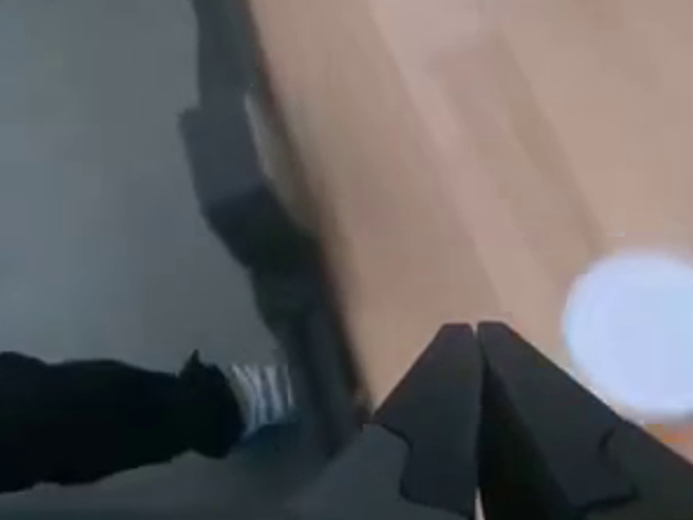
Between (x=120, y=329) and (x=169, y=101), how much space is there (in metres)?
0.39

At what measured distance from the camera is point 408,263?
27.4cm

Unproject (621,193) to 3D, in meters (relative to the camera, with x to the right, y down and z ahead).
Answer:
(0.102, -0.025, 0.269)

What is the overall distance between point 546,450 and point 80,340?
3.570ft

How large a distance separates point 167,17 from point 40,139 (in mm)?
298

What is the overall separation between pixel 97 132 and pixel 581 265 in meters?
1.10

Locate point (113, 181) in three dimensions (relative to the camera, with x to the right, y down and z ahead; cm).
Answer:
(-35.8, -12.3, 118.4)

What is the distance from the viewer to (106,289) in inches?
43.59

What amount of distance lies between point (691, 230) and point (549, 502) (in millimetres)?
221

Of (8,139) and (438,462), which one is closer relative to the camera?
(438,462)

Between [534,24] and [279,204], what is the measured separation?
0.489ft

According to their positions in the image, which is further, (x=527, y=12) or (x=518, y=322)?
(x=527, y=12)

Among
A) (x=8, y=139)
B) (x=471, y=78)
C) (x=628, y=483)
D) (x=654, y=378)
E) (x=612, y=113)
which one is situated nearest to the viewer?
(x=628, y=483)

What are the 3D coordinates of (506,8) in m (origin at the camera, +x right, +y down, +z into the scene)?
(0.070, -0.109, 0.316)

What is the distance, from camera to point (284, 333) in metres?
0.27

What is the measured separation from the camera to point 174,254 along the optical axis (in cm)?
111.0

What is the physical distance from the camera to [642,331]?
0.590ft

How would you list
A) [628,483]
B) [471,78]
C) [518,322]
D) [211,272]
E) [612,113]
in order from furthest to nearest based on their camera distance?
1. [211,272]
2. [471,78]
3. [612,113]
4. [518,322]
5. [628,483]

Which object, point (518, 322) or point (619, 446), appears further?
point (518, 322)

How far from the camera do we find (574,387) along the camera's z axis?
0.267 feet

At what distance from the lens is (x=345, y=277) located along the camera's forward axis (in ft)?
0.91

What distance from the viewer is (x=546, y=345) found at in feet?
0.82

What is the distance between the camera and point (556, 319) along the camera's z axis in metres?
0.25
